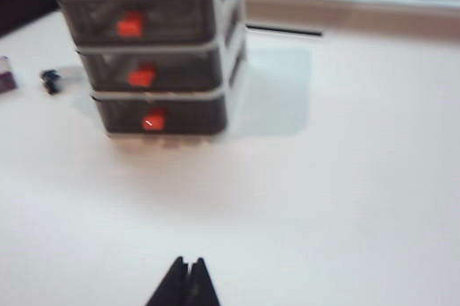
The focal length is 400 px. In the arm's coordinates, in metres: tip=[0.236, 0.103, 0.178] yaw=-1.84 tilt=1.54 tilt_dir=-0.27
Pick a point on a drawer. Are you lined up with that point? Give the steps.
Drawer: pixel (154, 39)
Spot straight below the gripper: below the image
Gap right in the image ≈ -0.063 m
Gap up in the image ≈ 0.258 m
Image right, in the arm's axes = (cos(yaw), sin(yaw)) = (cos(-1.84), sin(-1.84)) = (-0.266, -0.964)
Image up, in the arm's axes = (-sin(yaw), cos(yaw)) = (0.964, -0.266)
Move = gap right × image right + gap up × image up = -0.063 × (-0.266, -0.964) + 0.258 × (0.964, -0.266) = (0.265, -0.008) m
New position = tip + move = (0.236, 0.103) + (0.265, -0.008) = (0.501, 0.095) m
Length of the move = √(0.265² + (-0.008)²) = 0.265 m
Lined up (within 0.02 m)? 0.265 ≥ 0.02, so no
